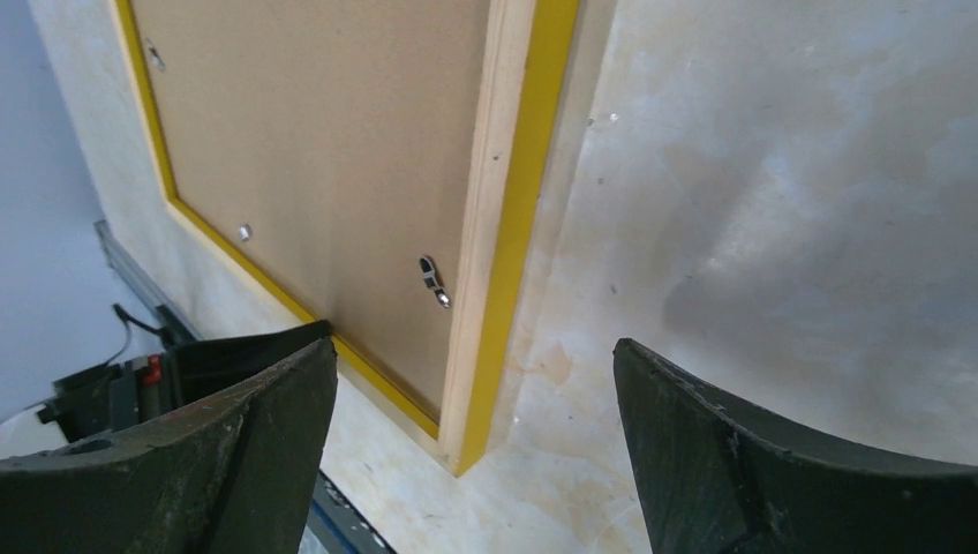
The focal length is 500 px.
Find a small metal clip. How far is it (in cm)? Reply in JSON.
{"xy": [429, 274], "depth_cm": 21.5}
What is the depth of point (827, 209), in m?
0.118
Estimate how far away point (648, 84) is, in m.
0.135
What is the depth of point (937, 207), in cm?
10.5
